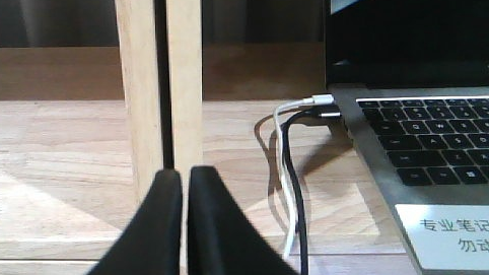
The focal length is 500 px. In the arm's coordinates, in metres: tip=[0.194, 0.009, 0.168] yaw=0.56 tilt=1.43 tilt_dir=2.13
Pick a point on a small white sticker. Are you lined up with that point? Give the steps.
Small white sticker: at (477, 237)
Spot straight below the gripper: below the picture
Gap right in the picture ≈ 0.171 m
Gap up in the picture ≈ 0.124 m
Picture right, in the arm's axes = (cos(yaw), sin(yaw)) = (cos(0.56), sin(0.56)) = (0.847, 0.531)
Picture up, in the arm's axes = (-sin(yaw), cos(yaw)) = (-0.531, 0.847)
Move = gap right × picture right + gap up × picture up = 0.171 × (0.847, 0.531) + 0.124 × (-0.531, 0.847) = (0.079, 0.196) m
Target = tip + move = (0.194, 0.009) + (0.079, 0.196) = (0.273, 0.205) m
Length of the move = √(0.079² + 0.196²) = 0.211 m
Lined up (within 0.02 m)? 0.211 ≥ 0.02, so no
